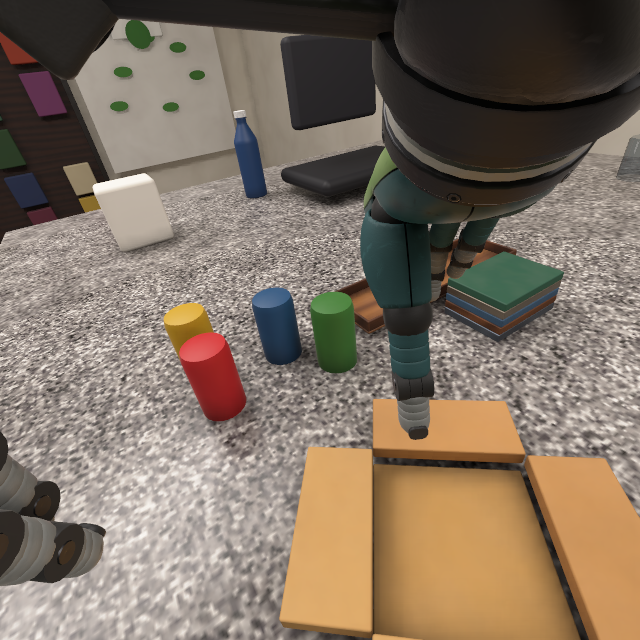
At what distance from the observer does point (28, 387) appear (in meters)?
0.492

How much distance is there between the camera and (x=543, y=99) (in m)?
0.064

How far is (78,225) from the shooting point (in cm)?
110.4

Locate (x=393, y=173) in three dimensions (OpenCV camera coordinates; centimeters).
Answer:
(2.4, -4.9, 11.8)

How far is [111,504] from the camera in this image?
1.107 ft

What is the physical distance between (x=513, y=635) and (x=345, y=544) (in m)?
0.117

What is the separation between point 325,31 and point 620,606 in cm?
33.0

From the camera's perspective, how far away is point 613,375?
396 mm

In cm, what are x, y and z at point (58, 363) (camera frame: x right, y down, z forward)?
(-39.0, 6.5, 53.0)

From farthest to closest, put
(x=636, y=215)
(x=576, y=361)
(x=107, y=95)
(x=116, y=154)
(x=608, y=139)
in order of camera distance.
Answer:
(x=116, y=154) > (x=107, y=95) > (x=608, y=139) > (x=636, y=215) > (x=576, y=361)

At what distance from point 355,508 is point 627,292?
517 mm

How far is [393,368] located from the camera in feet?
0.557

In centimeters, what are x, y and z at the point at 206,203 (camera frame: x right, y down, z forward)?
(-36.6, -37.6, 114.5)

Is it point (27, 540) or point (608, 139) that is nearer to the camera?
point (27, 540)

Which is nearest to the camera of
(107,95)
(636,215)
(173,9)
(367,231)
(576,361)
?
(173,9)

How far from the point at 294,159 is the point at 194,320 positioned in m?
3.211

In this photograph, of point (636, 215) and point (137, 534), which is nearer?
point (137, 534)

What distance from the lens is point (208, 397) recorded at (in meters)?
0.382

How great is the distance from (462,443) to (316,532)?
0.147 meters

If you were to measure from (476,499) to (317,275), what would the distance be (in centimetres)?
45.5

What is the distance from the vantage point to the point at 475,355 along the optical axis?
44.6 centimetres

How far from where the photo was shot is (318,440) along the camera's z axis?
1.213 feet

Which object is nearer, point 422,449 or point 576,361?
point 422,449
